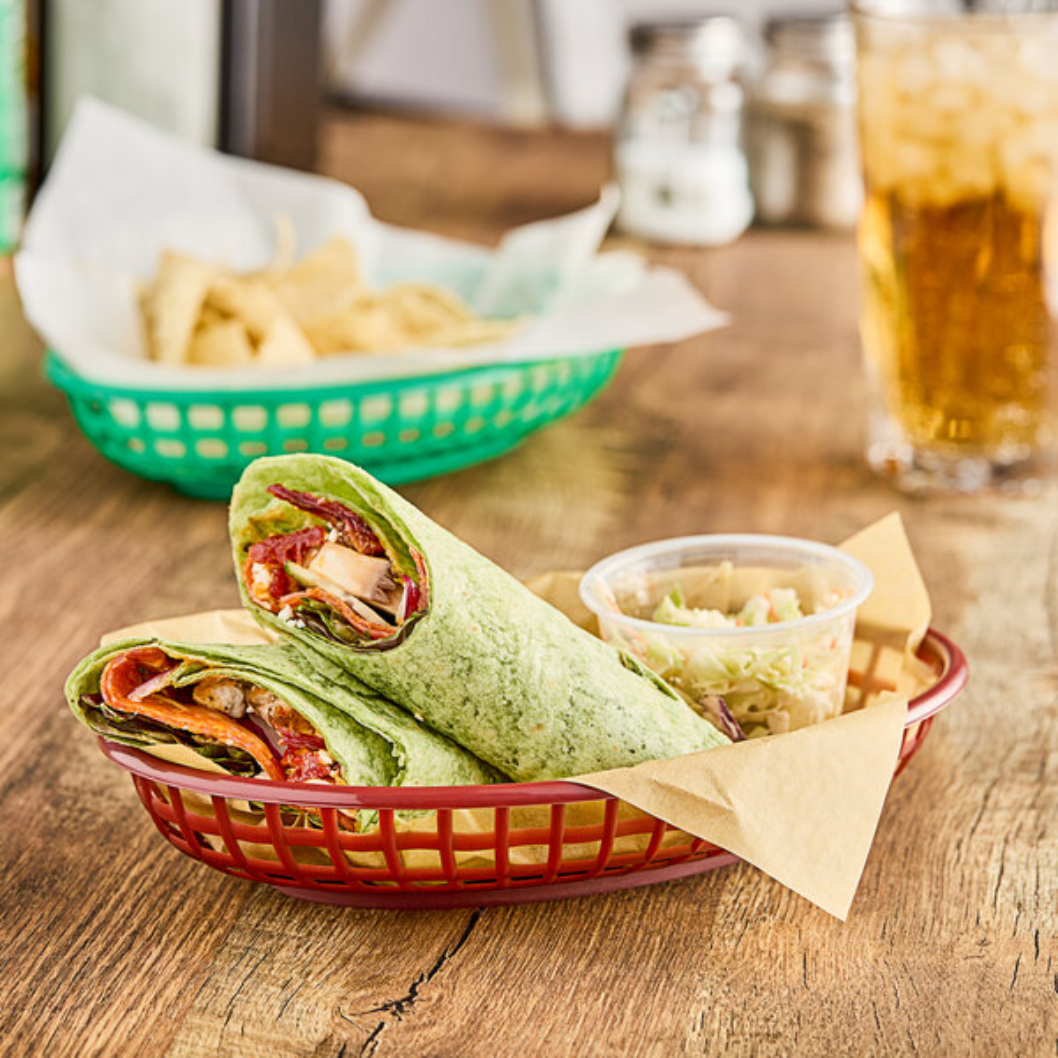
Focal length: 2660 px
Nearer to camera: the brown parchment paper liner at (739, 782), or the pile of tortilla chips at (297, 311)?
The nearer one is the brown parchment paper liner.

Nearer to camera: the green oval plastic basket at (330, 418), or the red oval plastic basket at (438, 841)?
The nearer one is the red oval plastic basket.

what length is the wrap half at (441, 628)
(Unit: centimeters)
Best guess, 13.0 cm.

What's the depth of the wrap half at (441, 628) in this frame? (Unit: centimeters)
Close to 65.7 cm.

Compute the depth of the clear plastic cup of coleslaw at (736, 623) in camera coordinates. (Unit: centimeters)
75.1 cm or so.

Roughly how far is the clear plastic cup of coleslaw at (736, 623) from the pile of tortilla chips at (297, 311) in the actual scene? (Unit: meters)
That's roughly 0.386 m.

